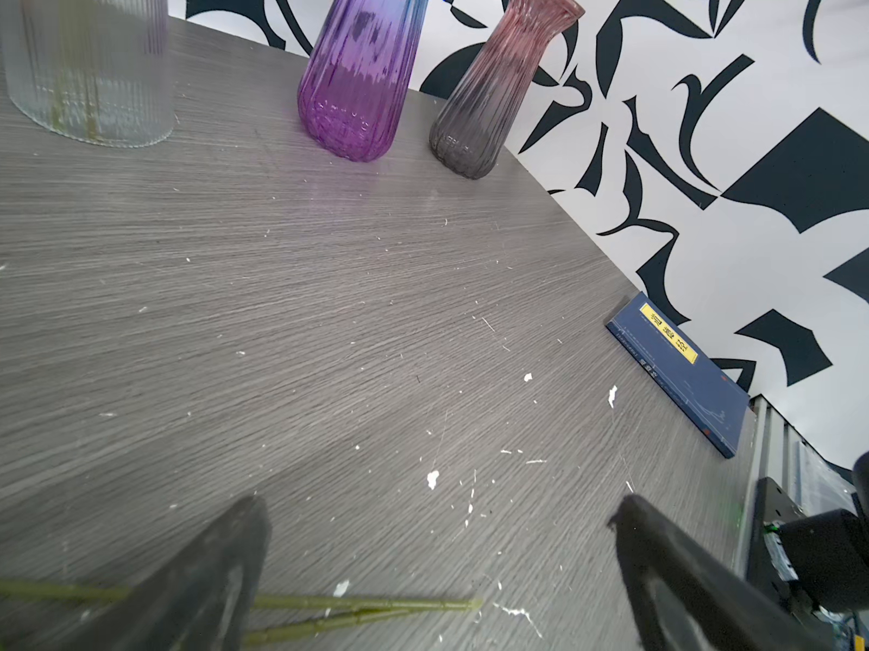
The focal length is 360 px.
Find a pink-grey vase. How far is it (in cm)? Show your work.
Location: (495, 96)
Endpoints: (473, 61), (526, 92)
Size in the image = √((526 − 473)² + (92 − 61)²) = 61 px
Real size ≈ 7.7 cm
Distance from the camera = focal length × real size / size in the image = 360 × 7.7 / 61 = 45.4 cm
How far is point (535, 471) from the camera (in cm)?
26.3
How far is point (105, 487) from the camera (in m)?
0.148
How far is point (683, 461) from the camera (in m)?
0.361
